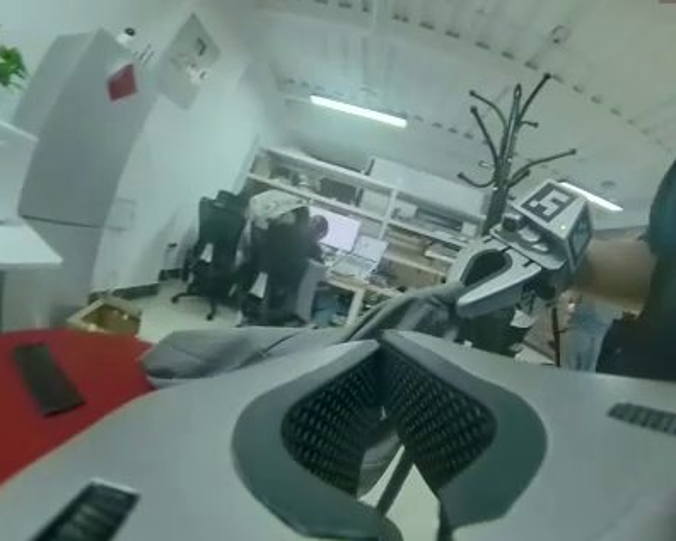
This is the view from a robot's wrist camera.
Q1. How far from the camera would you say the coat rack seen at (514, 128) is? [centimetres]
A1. I'd say 58.5 cm.

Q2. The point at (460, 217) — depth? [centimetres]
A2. The depth is 322.8 cm.

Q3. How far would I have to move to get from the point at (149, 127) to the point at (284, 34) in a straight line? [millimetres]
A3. They're about 1780 mm apart.

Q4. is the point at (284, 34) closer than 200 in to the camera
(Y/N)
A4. Y

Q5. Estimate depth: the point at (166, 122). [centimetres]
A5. 155.9 cm.

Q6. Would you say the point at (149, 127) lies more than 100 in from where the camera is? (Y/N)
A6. N

